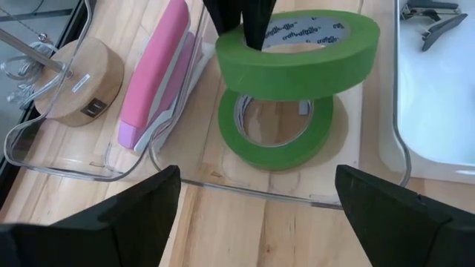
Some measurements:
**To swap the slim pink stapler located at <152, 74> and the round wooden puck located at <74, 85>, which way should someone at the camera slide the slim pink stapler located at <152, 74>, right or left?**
left

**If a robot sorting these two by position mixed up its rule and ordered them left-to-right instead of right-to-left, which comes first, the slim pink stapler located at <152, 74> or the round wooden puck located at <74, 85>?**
the round wooden puck

